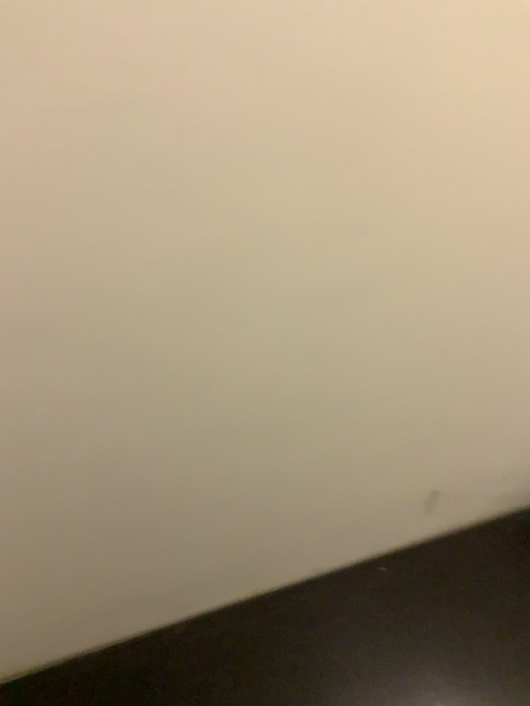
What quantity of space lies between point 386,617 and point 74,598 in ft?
1.94

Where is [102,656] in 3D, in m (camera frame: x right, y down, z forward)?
(-0.32, 0.61, 1.16)

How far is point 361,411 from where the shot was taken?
919mm

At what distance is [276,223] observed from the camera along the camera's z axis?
0.65 metres

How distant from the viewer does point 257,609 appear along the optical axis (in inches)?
47.2

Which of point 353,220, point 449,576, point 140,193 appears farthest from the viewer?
point 449,576

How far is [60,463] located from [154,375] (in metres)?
0.19

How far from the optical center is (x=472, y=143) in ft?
2.15

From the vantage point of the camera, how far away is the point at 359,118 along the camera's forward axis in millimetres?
594

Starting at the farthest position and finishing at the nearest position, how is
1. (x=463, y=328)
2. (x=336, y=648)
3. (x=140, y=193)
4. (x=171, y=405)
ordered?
1. (x=336, y=648)
2. (x=463, y=328)
3. (x=171, y=405)
4. (x=140, y=193)

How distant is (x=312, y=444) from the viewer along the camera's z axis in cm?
94

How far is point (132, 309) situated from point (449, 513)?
88 cm

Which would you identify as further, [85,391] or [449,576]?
[449,576]

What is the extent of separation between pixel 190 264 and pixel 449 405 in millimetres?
547

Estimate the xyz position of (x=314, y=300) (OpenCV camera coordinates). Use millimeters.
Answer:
(64, -56, 741)

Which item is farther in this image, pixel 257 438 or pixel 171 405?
pixel 257 438

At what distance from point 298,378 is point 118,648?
73cm

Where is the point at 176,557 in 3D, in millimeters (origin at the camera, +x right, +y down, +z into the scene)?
(-154, 374, 1048)

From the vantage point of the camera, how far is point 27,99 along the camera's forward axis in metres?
0.50

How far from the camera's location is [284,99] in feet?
1.84

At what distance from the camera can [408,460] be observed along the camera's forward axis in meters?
1.06

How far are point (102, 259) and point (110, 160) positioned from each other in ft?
0.36
